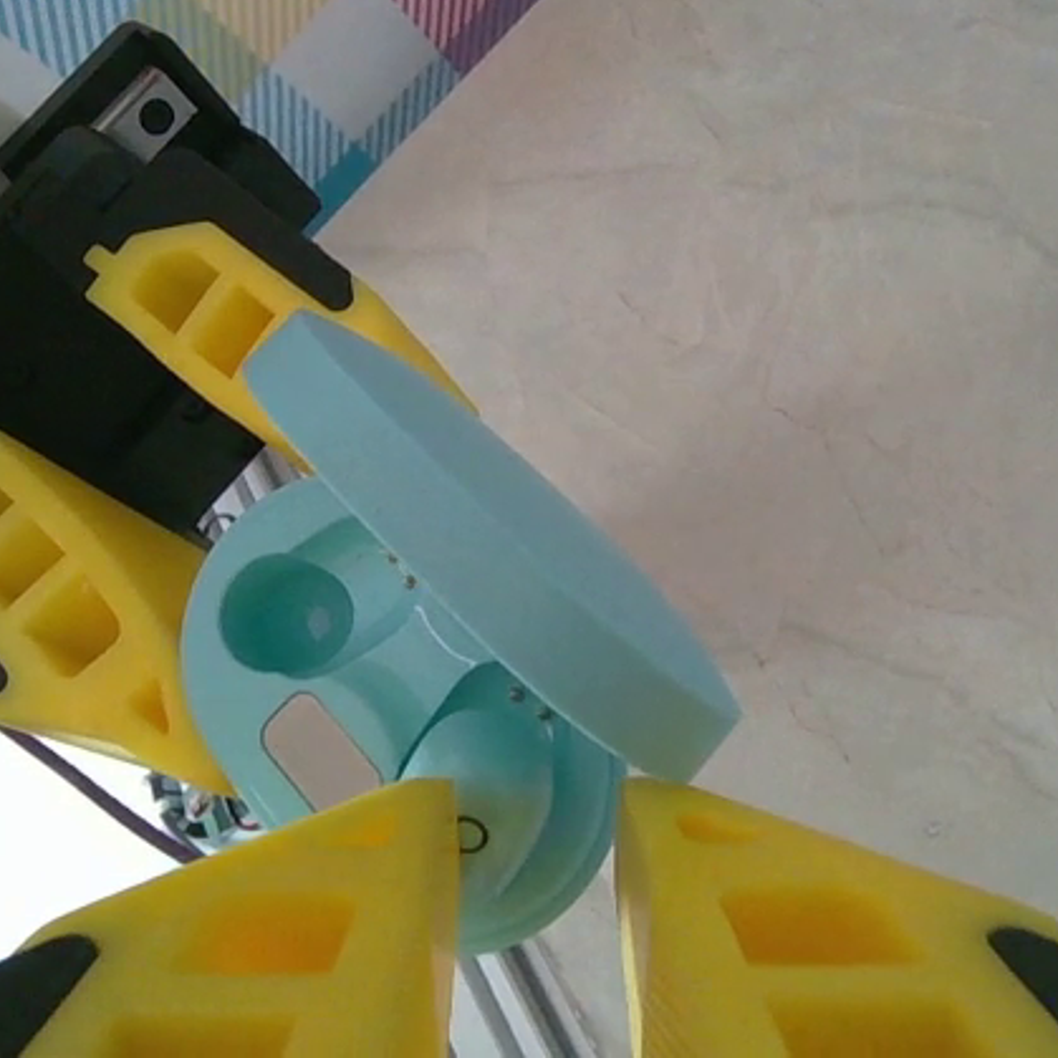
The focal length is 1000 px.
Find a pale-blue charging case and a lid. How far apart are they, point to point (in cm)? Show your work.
Pale-blue charging case: at (359, 672), depth ≈ 11.2 cm
Lid: at (498, 546), depth ≈ 8.2 cm
Offset across the image ≈ 2.4 cm
Depth offset = 11.2 − 8.2 = 3.0 cm
Distance = √(offset across the image² + depth offset²) = √(2.4² + 3.0²) = 3.8 cm
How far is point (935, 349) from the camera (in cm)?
42.2
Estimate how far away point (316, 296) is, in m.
0.132
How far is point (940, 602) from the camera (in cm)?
38.6
